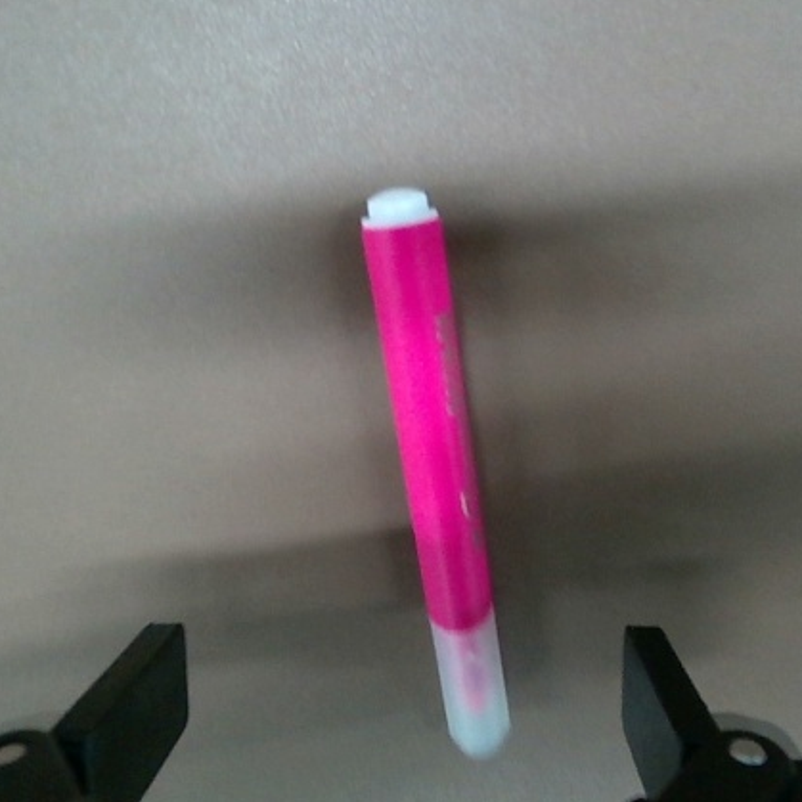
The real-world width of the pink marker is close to 0.6 inches.
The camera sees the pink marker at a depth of 5.6 inches.
